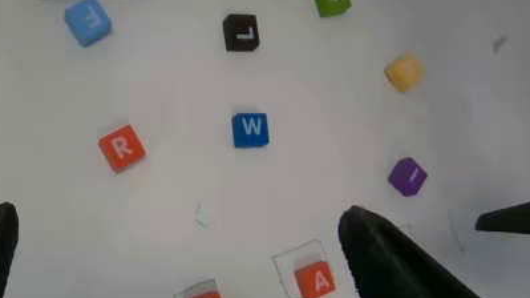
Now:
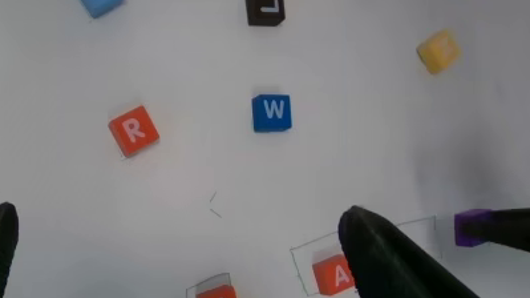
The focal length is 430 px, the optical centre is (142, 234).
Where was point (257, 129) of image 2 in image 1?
[237, 145]
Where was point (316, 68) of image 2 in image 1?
[291, 88]
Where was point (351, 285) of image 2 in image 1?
[333, 289]
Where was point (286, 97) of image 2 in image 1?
[263, 115]
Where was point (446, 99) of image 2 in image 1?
[414, 114]
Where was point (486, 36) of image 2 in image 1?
[448, 57]
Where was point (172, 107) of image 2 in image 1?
[157, 125]
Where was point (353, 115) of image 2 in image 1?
[327, 130]
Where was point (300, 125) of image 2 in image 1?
[277, 141]
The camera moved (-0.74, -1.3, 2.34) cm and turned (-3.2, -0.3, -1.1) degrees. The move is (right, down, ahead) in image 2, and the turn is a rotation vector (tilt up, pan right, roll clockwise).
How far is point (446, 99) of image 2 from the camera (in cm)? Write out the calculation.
In image 1: (414, 114)
Lens distortion: small
Without the rotation = (414, 114) rotated by (3.2, 0.3, 1.1) degrees = (424, 93)
Disparity in x = 424 - 446 = -22 px
Pixels from centre = 424 - 142 = 282 px
Depth = (focal length * move right - pixels from centre * move ahead) / disparity = (430 * (-0.74) - 282 * 2.34) / (-22) = (-318.2 - 659.88) / (-22) = -978.08 / (-22) = 44.5 cm
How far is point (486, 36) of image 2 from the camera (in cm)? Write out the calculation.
In image 1: (448, 57)
Lens distortion: small
Without the rotation = (448, 57) rotated by (3.2, 0.3, 1.1) degrees = (463, 34)
Disparity in x = 463 - 486 = -23 px
Pixels from centre = 463 - 142 = 321 px
Depth = (focal length * move right - pixels from centre * move ahead) / disparity = (430 * (-0.74) - 321 * 2.34) / (-23) = (-318.2 - 751.14) / (-23) = -1069.34 / (-23) = 46.5 cm
